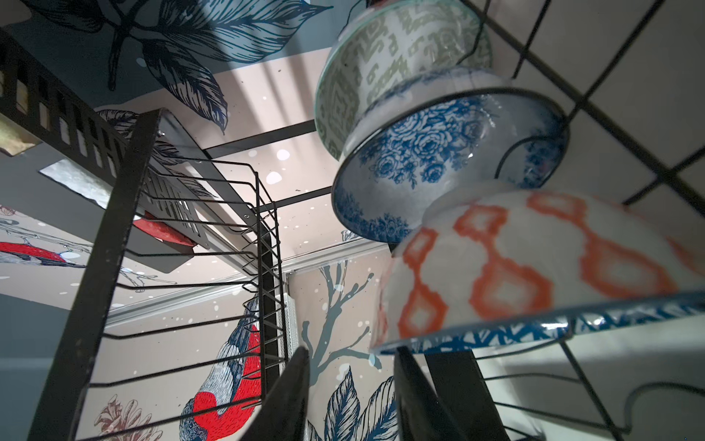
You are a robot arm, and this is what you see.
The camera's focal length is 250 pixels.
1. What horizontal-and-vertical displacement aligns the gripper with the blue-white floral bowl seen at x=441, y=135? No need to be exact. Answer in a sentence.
Shift it 6cm to the right and 6cm up.
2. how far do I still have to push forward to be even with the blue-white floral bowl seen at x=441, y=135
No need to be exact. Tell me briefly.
11cm in the pointing direction.
